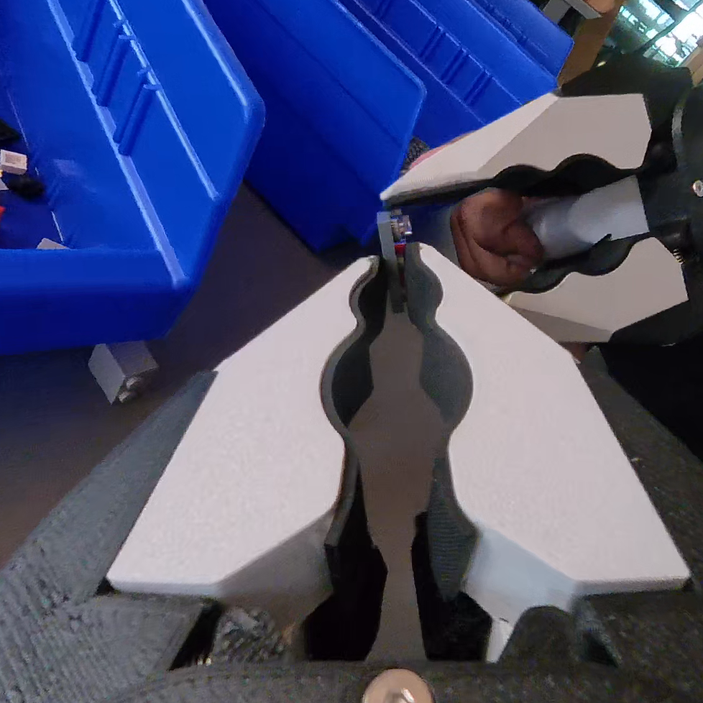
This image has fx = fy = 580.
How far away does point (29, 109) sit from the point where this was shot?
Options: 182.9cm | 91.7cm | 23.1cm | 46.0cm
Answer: 23.1cm
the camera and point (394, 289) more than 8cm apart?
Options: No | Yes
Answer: Yes
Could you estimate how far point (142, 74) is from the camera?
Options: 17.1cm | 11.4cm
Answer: 17.1cm
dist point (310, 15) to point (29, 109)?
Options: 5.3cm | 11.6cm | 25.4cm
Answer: 11.6cm
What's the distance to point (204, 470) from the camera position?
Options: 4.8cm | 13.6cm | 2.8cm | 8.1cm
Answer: 8.1cm
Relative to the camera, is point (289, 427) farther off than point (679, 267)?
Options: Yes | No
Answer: No
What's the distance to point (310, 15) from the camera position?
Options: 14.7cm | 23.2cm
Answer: 23.2cm
